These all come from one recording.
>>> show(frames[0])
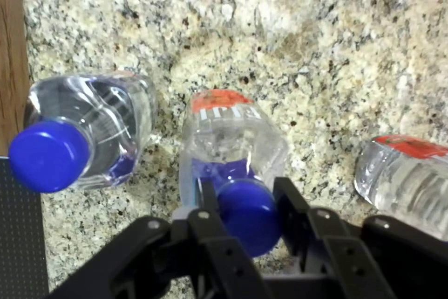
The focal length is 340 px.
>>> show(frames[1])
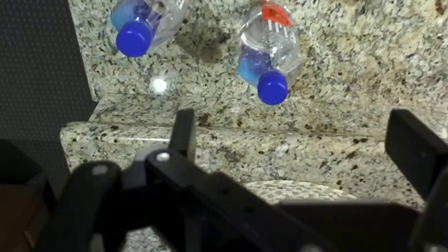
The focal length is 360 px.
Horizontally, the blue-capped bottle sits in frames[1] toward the left.
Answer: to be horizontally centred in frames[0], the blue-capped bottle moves right.
